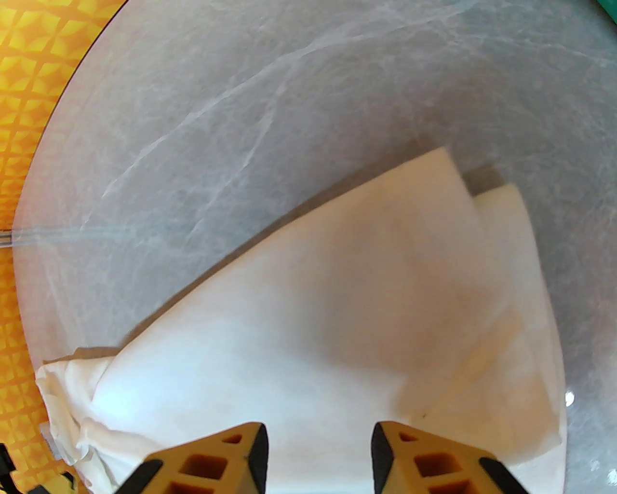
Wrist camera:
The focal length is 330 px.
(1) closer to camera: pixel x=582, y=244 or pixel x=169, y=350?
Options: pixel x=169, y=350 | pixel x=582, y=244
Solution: pixel x=582, y=244
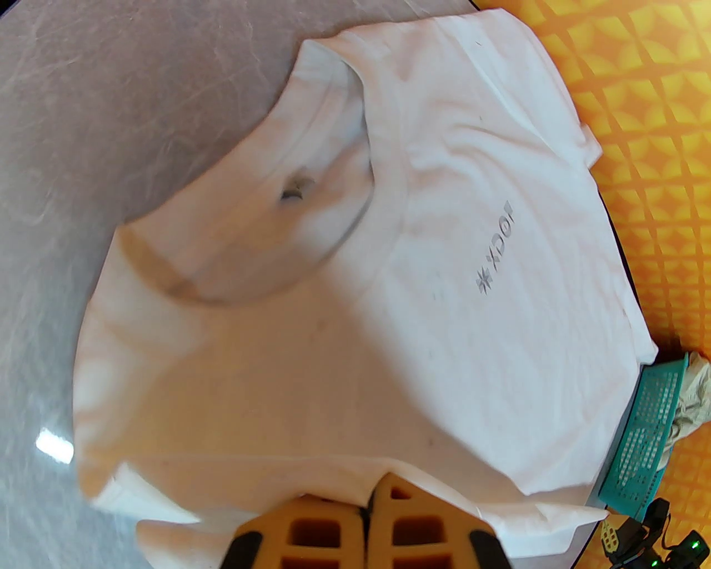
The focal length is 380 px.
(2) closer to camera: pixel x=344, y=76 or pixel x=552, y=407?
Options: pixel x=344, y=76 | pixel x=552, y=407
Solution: pixel x=344, y=76
